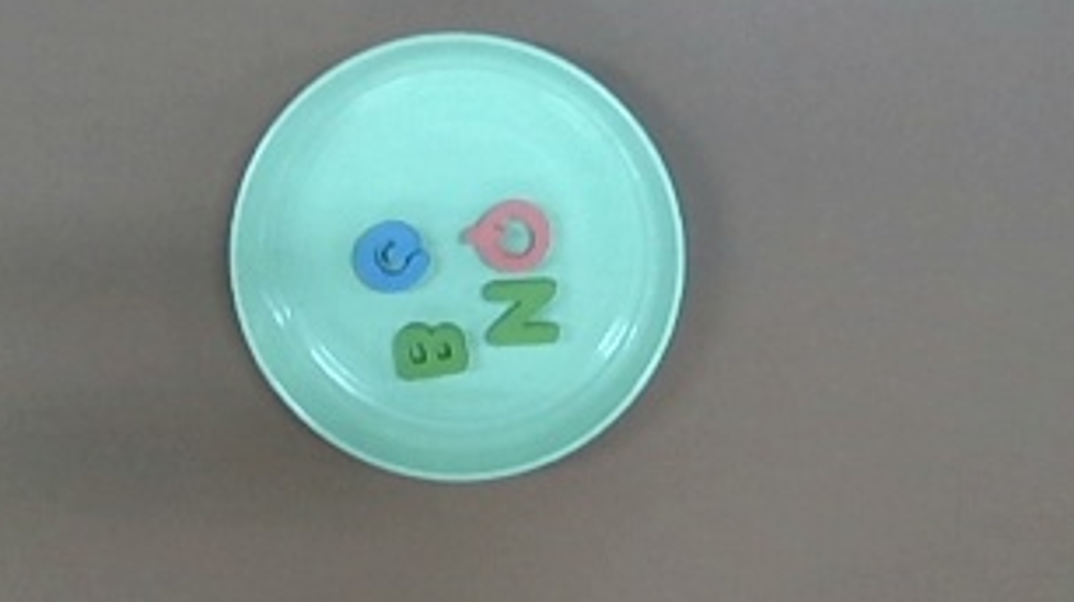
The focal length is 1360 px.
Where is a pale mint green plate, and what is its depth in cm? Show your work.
Position in the image: (439, 372)
Opposite edges: (232, 257), (683, 257)
Apparent size = 683 - 232 = 451 px
Physical size: about 19.8 cm
Depth = focal length * physical size / apparent size = 1360 * 19.8 / 451 = 59.7 cm
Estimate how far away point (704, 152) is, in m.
0.609
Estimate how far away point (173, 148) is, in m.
0.611
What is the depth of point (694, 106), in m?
0.606
